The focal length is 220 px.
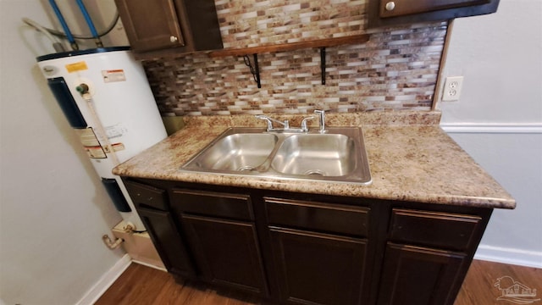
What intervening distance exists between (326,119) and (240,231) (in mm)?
785

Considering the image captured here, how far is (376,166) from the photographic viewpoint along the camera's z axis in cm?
90

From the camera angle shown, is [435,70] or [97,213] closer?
[435,70]

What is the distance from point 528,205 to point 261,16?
1.84 meters

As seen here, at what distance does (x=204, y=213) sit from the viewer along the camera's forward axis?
3.52 ft

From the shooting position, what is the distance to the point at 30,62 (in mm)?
1181

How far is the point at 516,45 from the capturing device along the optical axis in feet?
3.31

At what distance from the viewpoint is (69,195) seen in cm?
138

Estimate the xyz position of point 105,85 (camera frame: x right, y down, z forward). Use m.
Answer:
(-0.85, -0.34, 1.13)

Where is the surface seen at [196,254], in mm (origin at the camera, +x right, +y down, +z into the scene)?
(-423, 582, 1259)

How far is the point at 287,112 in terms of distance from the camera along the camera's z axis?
54.6 inches

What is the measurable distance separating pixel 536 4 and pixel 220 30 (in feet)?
4.82

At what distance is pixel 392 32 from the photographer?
107 centimetres

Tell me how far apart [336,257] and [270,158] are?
0.52 metres

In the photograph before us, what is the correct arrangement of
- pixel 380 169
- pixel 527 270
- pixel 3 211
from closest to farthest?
1. pixel 380 169
2. pixel 3 211
3. pixel 527 270

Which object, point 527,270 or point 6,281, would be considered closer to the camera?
point 6,281

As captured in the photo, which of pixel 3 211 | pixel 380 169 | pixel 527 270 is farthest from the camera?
pixel 527 270

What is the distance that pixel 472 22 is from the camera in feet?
3.32

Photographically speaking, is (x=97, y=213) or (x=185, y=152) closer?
(x=185, y=152)

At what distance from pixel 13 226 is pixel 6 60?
2.74ft

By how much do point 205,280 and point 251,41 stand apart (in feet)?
4.76

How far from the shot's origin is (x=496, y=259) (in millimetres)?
1415

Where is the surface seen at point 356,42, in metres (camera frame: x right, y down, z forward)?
(0.41, -0.53, 1.06)
